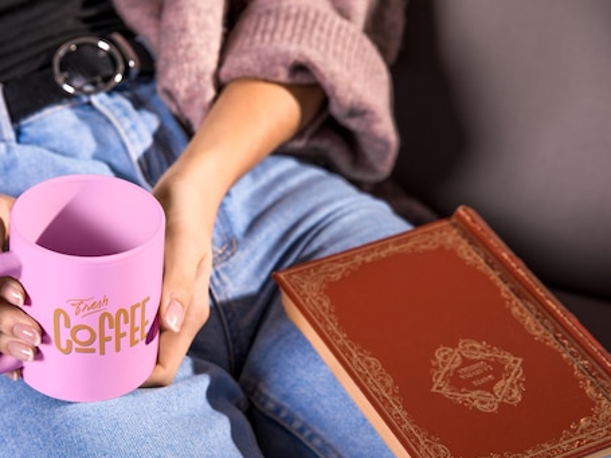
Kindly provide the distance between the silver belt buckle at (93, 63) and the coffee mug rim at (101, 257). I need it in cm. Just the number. 28.6
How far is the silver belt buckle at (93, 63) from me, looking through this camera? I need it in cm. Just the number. 86.7
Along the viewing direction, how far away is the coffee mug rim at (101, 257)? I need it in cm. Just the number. 61.7
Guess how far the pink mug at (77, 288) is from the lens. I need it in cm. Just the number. 61.8
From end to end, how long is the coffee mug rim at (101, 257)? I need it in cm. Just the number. 8.0
